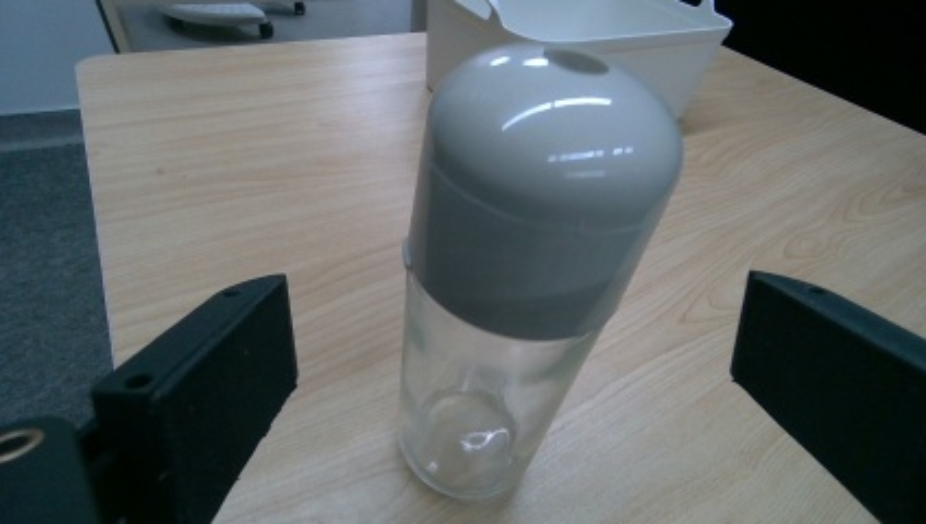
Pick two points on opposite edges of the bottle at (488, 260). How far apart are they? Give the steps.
Real size ≈ 5.4 cm
Opposite edges: (411, 223), (607, 318)
Size in pixels = √((607 − 411)² + (318 − 223)²) = 218 px
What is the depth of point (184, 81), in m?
0.42
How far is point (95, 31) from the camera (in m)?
1.25
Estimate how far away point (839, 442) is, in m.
0.07
